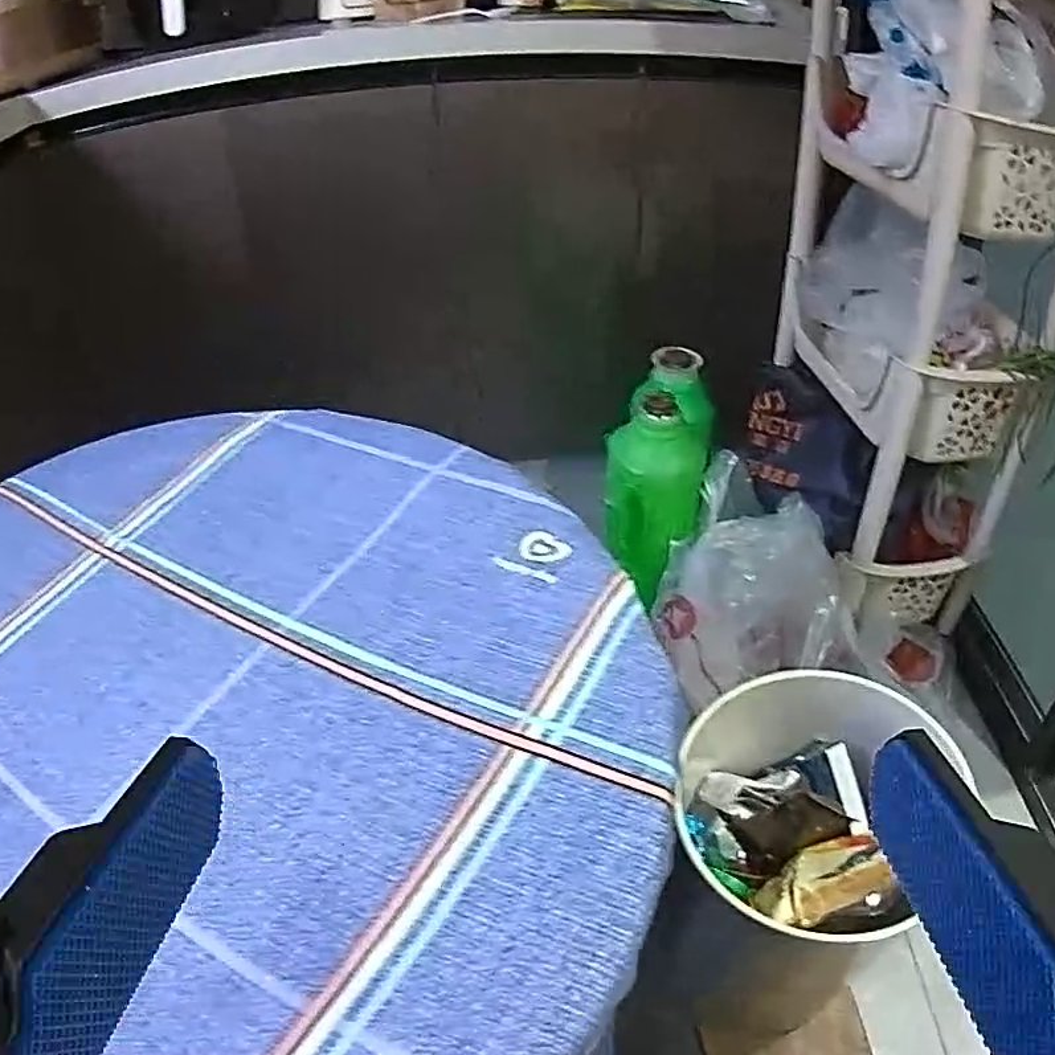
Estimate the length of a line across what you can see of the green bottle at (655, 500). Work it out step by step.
True span: about 12.5 cm
Endpoints: (605, 499), (700, 502)
Span in pixels = sqrt((700 - 605)^2 + (502 - 499)^2) = 95 px
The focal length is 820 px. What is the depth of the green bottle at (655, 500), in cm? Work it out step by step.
Distance from the camera = focal length * true span / span in pixels = 820 * 12.5 / 95 = 107.9 cm
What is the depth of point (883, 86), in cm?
74.4
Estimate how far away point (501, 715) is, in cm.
39.2
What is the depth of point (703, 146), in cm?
112.8
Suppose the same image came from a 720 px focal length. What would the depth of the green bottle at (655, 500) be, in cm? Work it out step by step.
Distance from the camera = focal length * true span / span in pixels = 720 * 12.5 / 95 = 94.7 cm
